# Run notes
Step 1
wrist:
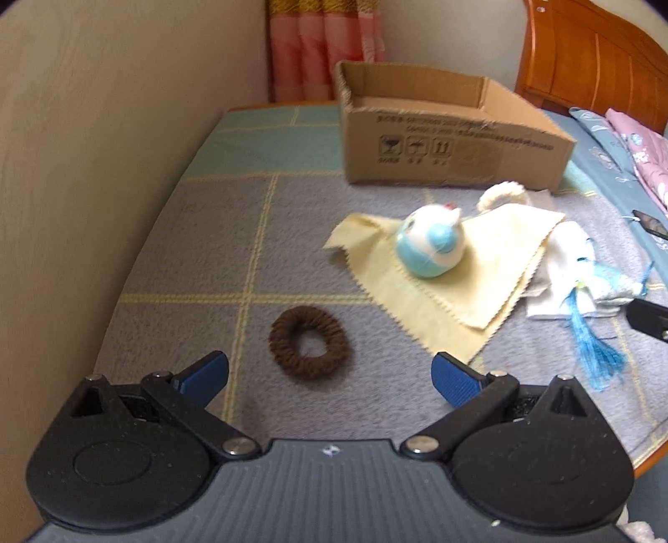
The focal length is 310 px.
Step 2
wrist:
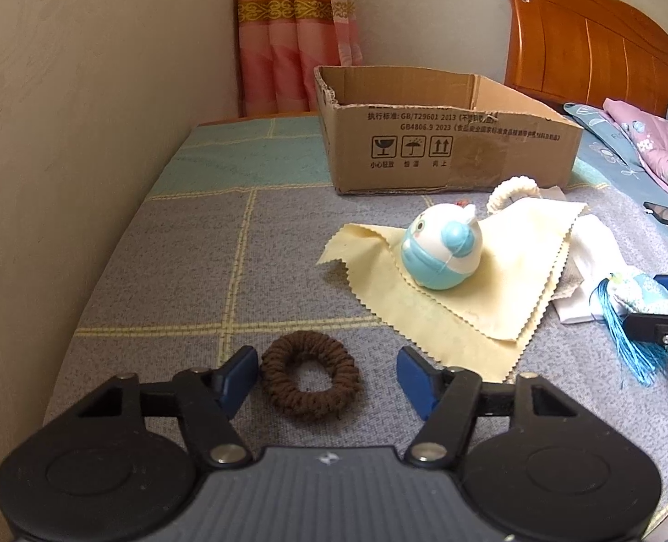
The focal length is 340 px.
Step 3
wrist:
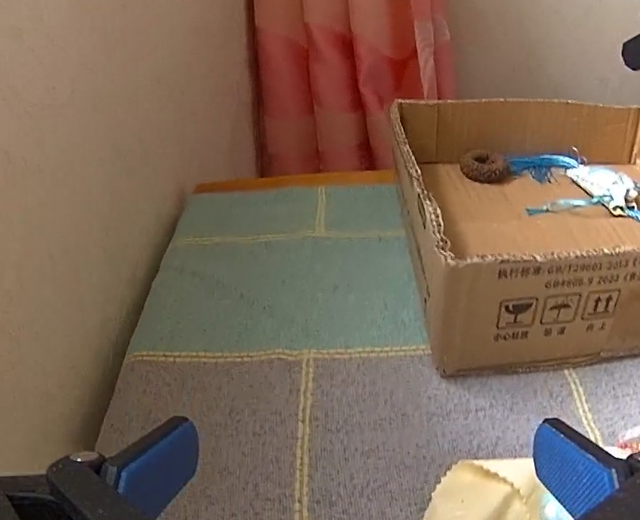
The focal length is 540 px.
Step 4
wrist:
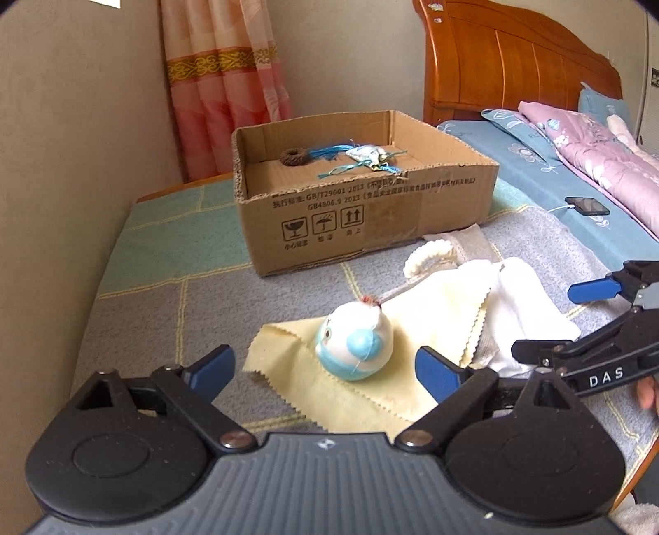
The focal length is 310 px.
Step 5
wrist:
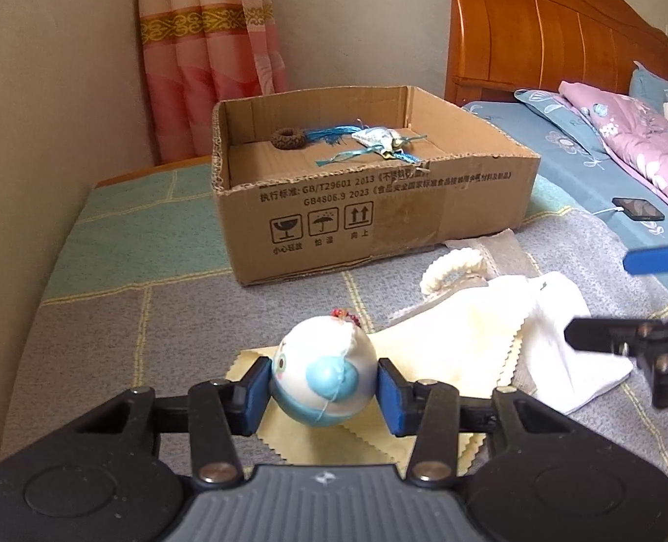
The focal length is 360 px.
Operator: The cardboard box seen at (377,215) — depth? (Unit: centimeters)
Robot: It's about 24.0 centimeters away.
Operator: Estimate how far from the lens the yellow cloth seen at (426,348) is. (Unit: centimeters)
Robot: About 18.4 centimeters.
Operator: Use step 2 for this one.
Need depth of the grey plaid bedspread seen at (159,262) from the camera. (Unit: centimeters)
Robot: Somewhere near 22.1 centimeters.
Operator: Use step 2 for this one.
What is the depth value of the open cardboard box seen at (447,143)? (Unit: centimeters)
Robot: The open cardboard box seen at (447,143) sits about 25.1 centimeters away.
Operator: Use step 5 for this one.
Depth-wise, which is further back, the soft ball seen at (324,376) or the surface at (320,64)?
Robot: It's the surface at (320,64).
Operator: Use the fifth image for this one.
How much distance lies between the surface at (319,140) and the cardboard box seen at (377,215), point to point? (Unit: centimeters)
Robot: The distance is about 21.8 centimeters.
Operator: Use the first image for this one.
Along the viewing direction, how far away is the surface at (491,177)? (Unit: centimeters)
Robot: Its depth is about 27.0 centimeters.
